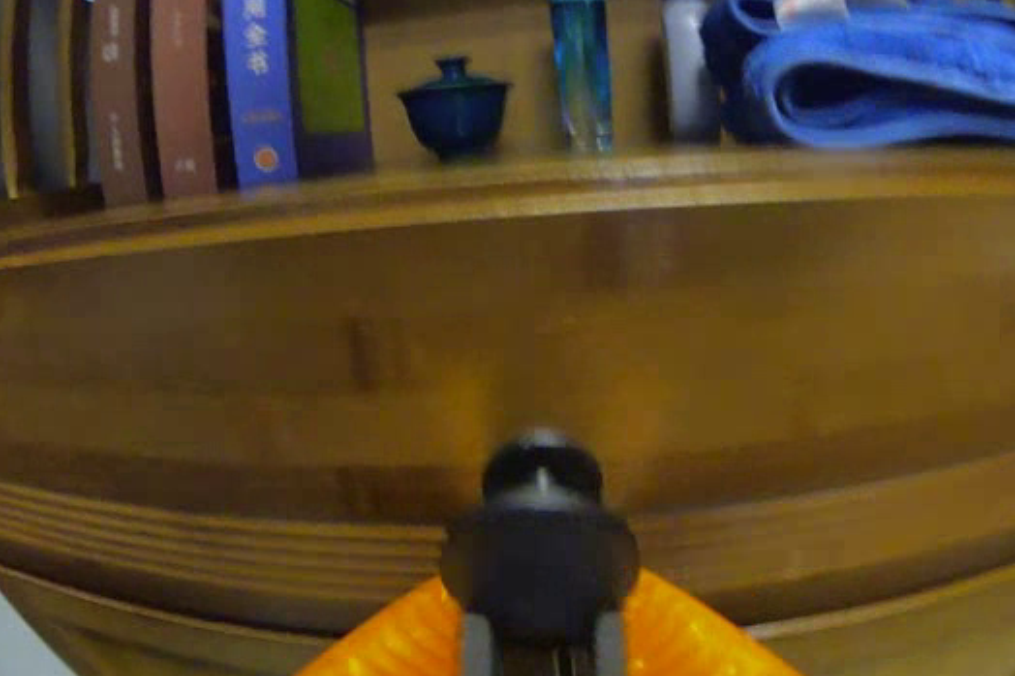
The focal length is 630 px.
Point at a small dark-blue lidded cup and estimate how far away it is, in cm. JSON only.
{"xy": [452, 107], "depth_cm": 36.4}
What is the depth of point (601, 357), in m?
0.139
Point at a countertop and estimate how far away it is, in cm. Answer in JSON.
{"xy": [537, 181], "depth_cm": 13.7}
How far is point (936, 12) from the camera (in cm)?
19.3
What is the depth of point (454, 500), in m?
0.154
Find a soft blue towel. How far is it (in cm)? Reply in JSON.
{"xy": [932, 82], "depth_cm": 17.6}
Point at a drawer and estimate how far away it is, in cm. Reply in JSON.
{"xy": [845, 347], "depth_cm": 13.8}
